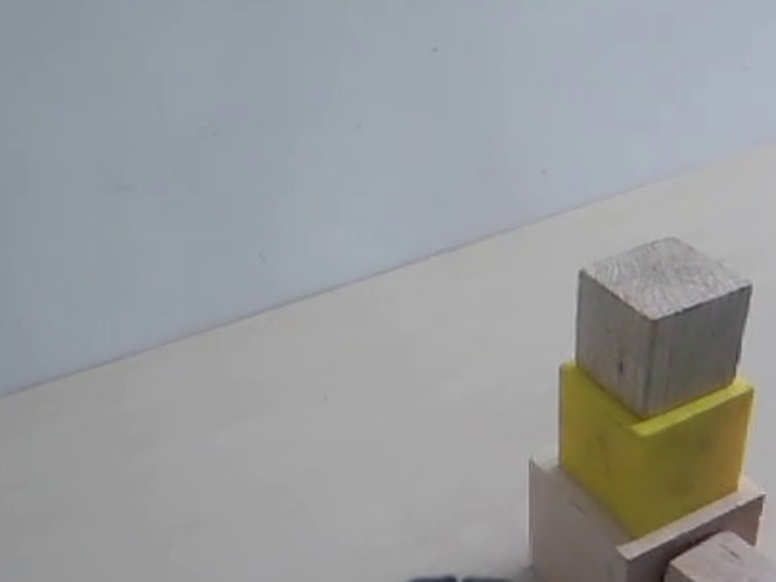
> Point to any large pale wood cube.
<577, 558>
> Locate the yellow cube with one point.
<644, 450>
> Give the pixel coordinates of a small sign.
I don't see any small sign in this image.
